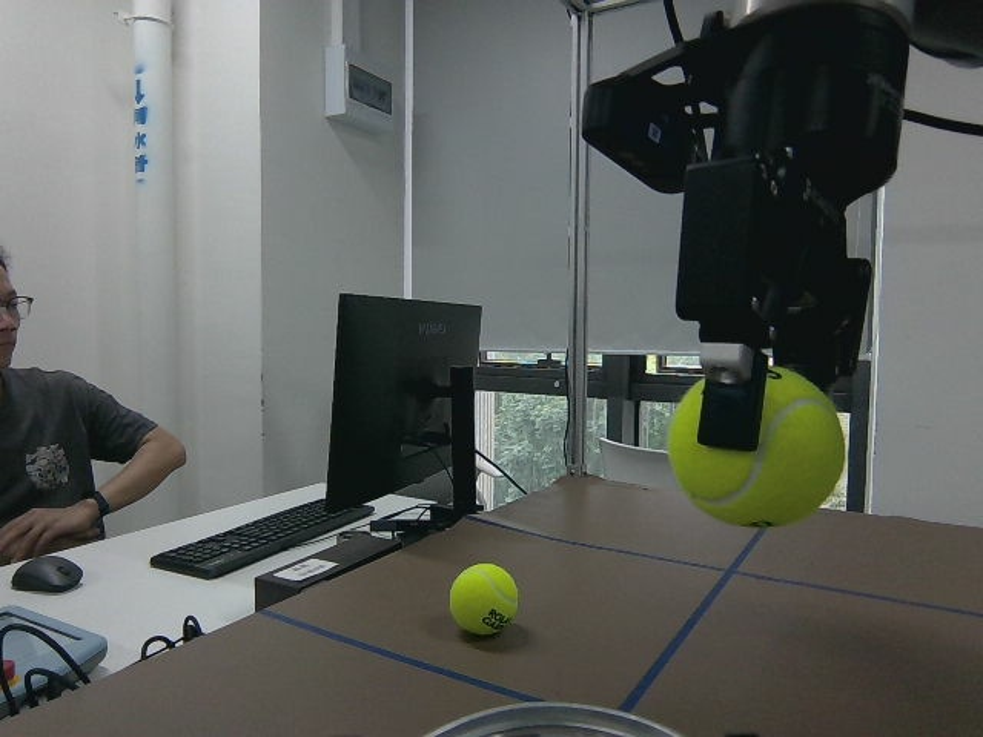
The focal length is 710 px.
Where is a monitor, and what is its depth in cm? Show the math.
Position in the image: (397, 346)
Endpoints: (400, 491), (406, 300)
Apparent size = √((406 - 400)² + (491 - 300)²) = 191 px
Real size ≈ 32.0 cm
Distance from the camera = focal length · real size / apparent size = 710 · 32.0 / 191 = 119.0 cm
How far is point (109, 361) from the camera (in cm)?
257.1
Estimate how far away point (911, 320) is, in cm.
216.3
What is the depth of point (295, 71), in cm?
245.3
